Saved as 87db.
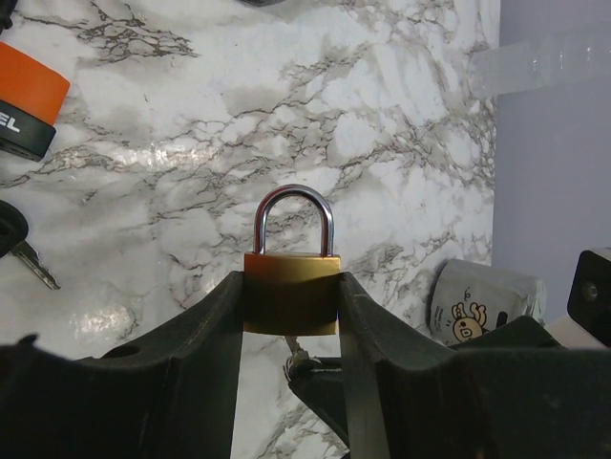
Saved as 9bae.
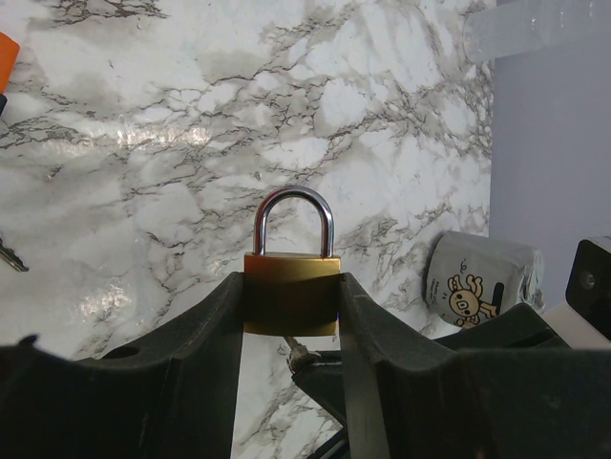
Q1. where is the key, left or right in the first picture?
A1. Left.

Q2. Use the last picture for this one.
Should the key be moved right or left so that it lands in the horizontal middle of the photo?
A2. Right.

